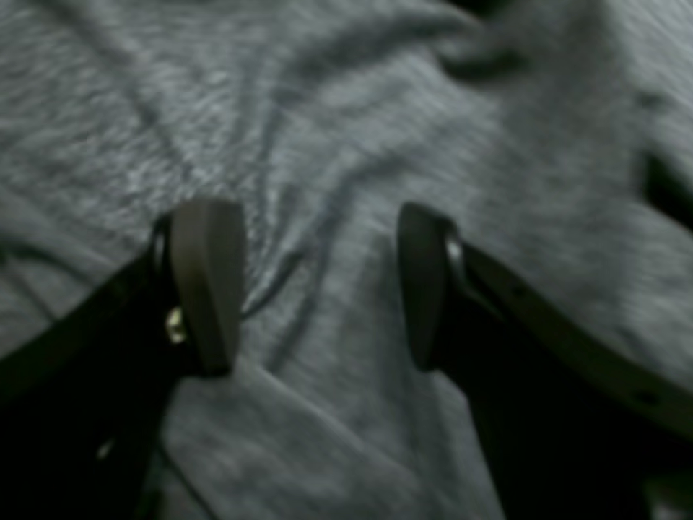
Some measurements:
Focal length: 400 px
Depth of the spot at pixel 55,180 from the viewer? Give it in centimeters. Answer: 10.1 centimeters
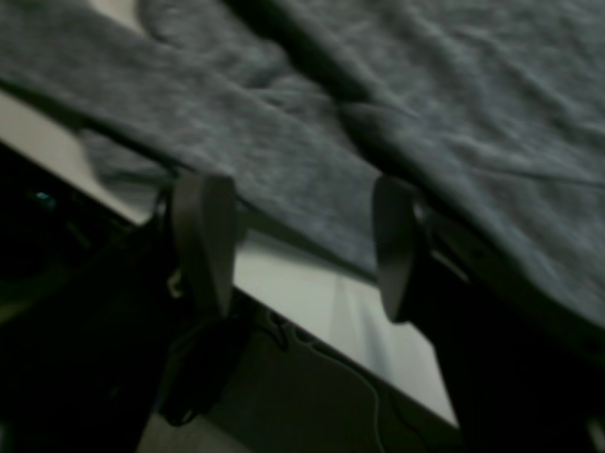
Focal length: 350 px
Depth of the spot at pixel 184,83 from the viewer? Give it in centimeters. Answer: 15.7 centimeters
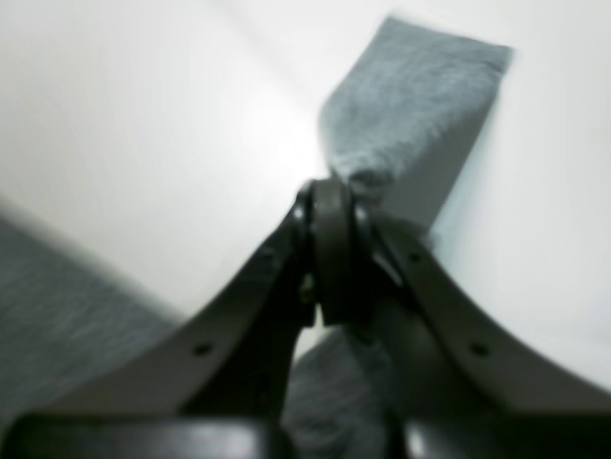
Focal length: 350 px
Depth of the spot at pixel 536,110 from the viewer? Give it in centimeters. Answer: 23.7 centimeters
